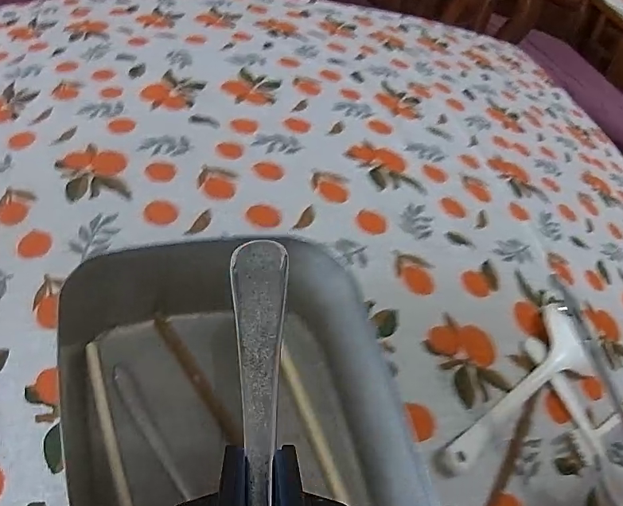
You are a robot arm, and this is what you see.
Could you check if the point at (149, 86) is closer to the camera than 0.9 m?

yes

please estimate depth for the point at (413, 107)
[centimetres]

44.7 cm

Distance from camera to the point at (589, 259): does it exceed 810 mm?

no

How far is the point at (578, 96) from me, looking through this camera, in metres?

0.925 m

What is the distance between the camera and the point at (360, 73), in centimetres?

46.9 cm

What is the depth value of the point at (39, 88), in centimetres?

35.0 cm

